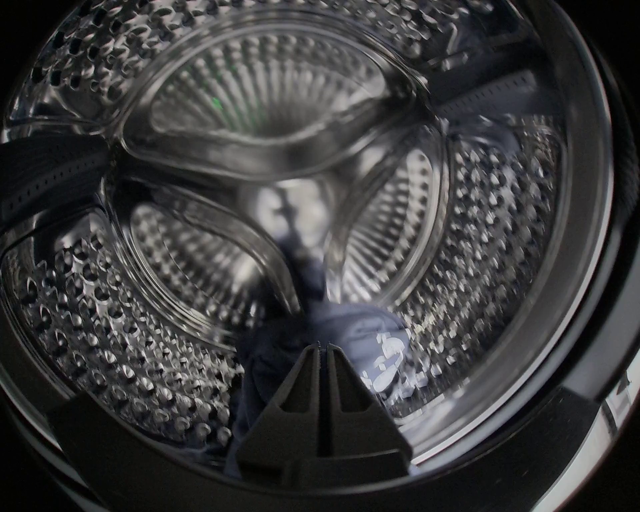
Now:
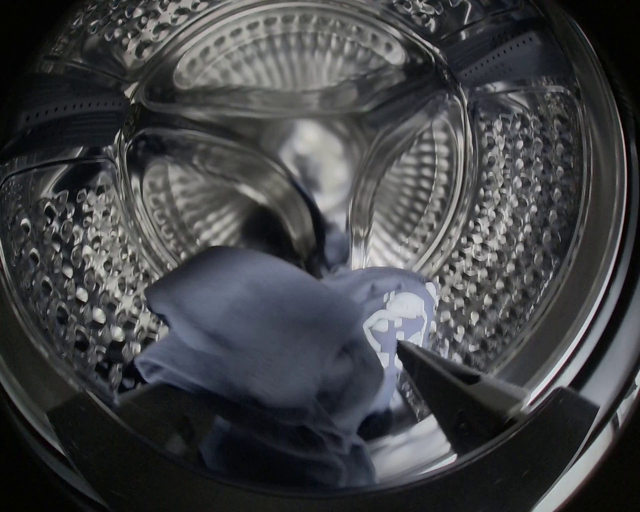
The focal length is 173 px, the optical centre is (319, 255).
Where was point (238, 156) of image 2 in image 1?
[218, 209]
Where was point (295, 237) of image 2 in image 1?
[274, 278]
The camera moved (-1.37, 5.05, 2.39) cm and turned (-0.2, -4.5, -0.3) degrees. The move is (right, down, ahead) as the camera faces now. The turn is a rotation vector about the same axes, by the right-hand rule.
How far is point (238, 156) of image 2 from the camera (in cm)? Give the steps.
Same point in image 1: (218, 209)
Lens distortion: too large to triangulate
Depth: about 15.4 cm
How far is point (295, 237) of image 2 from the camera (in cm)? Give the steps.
Same point in image 1: (274, 278)
Lens distortion: small
Corrected for the turn = (274, 278) rotated by (0.2, 4.5, 0.3) degrees = (288, 277)
Parallax in y = 277 - 237 = 40 px
Pixels from centre = 277 - 255 = 22 px
Depth = (focal length * move down - pixels from centre * move ahead) / parallax = (173 * 5.05 - 22 * 2.39) / 40 = (873.65 - 52.58) / 40 = 821.07 / 40 = 20.5 cm
